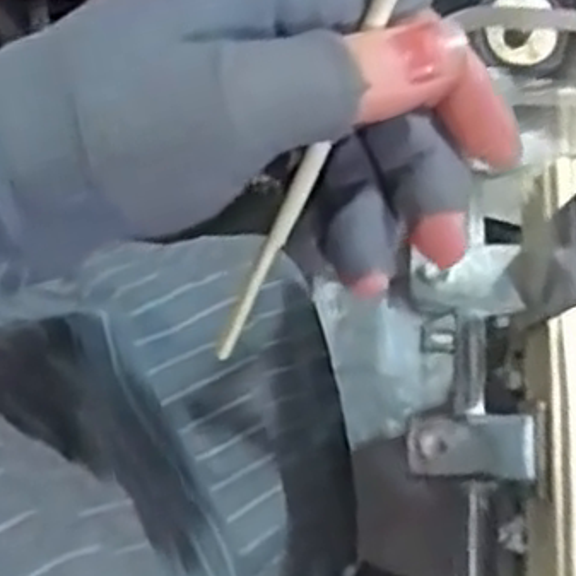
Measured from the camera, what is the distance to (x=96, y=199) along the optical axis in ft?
0.798

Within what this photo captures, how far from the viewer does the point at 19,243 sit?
0.840 feet

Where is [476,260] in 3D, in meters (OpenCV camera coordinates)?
(0.061, -0.009, 0.372)

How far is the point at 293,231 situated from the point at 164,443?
13.9 cm

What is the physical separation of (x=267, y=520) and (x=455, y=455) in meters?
0.095

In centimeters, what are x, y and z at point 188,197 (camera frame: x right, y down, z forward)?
(-2.1, -2.0, 24.7)

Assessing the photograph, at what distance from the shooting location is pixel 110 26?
0.796 ft

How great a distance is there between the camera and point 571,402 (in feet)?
1.173

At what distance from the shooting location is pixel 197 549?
0.391 m

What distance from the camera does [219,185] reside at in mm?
248

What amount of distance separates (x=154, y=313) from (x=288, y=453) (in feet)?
0.326

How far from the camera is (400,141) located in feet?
0.904

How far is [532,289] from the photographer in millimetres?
368

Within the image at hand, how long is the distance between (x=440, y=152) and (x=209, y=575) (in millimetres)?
181

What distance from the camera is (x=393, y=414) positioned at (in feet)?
2.872

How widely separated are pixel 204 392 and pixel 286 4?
204 millimetres

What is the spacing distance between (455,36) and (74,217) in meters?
0.094

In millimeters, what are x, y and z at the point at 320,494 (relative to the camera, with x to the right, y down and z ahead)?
(14, 85, 499)
